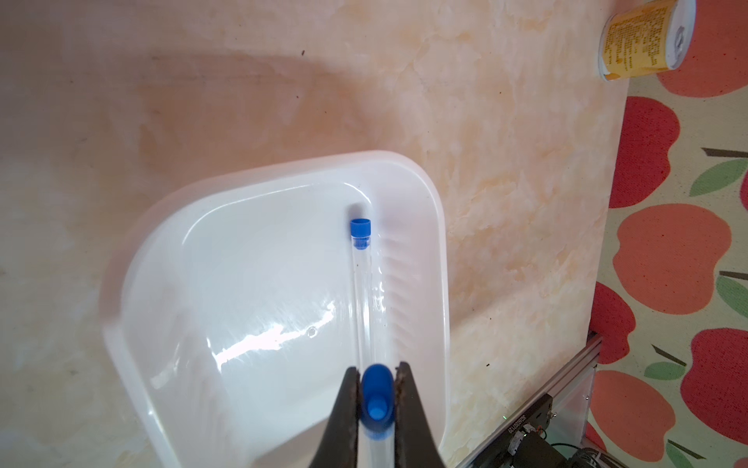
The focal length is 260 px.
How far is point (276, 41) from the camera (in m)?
0.16
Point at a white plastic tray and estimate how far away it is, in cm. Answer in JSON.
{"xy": [227, 288], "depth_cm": 16.7}
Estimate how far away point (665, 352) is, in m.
0.49
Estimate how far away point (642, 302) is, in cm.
50.2
